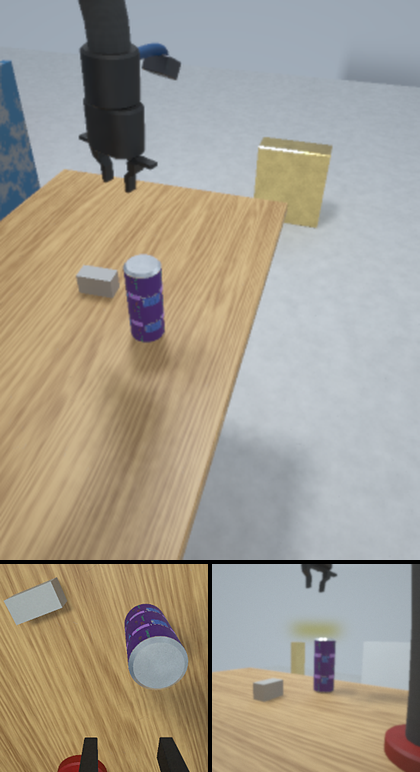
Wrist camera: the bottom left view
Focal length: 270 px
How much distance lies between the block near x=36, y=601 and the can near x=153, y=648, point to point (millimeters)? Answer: approx. 160 mm
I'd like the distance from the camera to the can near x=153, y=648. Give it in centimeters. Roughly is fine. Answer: approx. 23 cm
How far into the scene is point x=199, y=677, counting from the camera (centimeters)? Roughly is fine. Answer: approx. 39 cm
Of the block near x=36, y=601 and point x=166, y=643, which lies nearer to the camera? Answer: point x=166, y=643
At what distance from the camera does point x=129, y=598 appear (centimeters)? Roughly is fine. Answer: approx. 35 cm
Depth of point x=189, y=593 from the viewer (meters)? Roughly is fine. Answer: approx. 0.34 m
